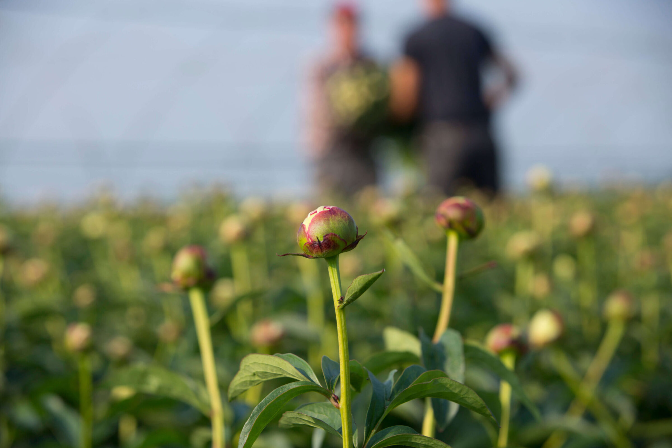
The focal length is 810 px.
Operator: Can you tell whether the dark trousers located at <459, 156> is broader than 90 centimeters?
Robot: no
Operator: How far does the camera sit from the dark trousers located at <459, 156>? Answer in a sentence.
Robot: The camera sees the dark trousers located at <459, 156> at a depth of 406 centimeters.
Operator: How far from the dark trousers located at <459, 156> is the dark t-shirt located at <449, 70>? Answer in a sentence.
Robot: The actual distance between the dark t-shirt located at <449, 70> and the dark trousers located at <459, 156> is close to 43 centimeters.
